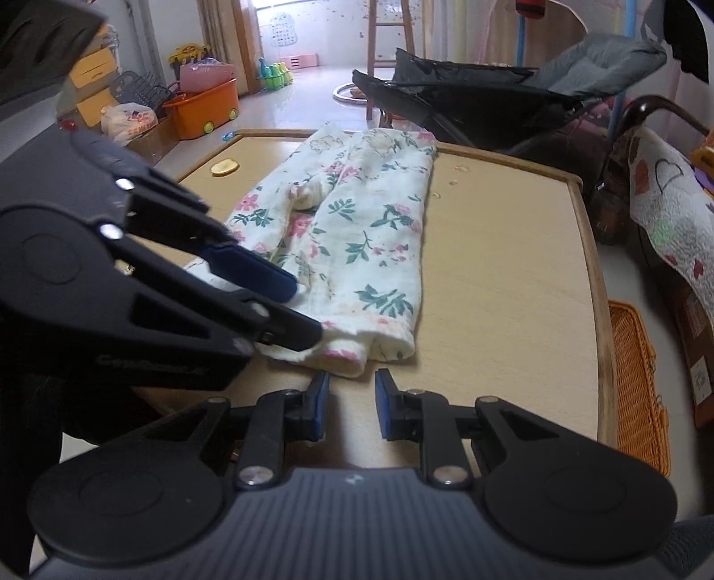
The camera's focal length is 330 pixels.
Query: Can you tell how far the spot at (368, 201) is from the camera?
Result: Roughly 25.5 cm.
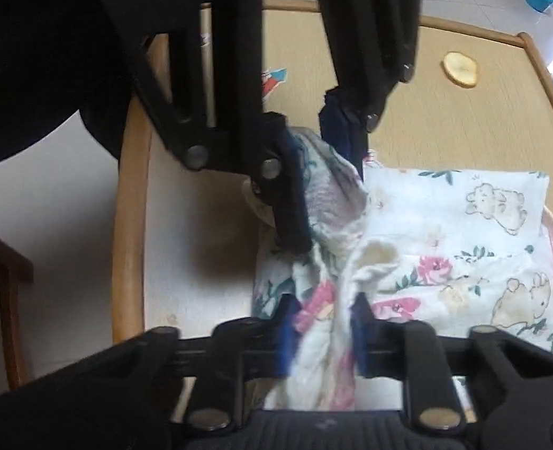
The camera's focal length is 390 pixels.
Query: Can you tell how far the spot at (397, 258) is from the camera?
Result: Roughly 21.4 cm.
